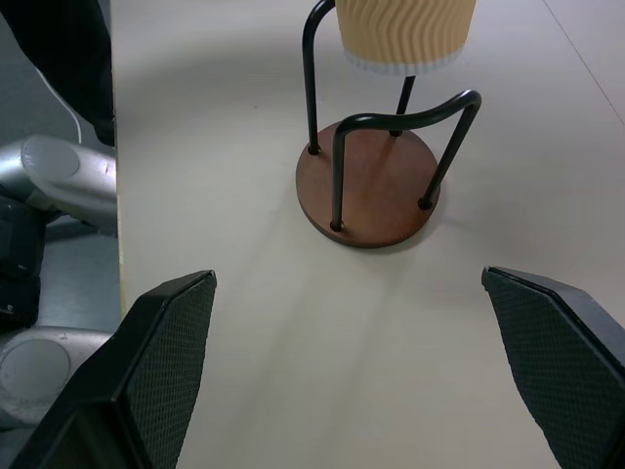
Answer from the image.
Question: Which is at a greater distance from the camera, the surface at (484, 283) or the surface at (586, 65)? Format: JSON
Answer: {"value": "surface at (586, 65)"}

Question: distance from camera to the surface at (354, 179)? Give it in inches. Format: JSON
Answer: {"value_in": 10.7}

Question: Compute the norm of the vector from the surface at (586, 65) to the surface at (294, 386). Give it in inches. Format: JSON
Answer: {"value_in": 13.4}

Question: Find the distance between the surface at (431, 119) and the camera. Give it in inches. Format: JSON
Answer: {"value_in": 6.6}

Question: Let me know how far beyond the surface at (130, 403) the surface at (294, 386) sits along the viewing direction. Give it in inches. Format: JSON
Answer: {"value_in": 6.8}

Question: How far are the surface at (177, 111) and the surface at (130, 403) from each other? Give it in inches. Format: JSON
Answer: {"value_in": 11.4}

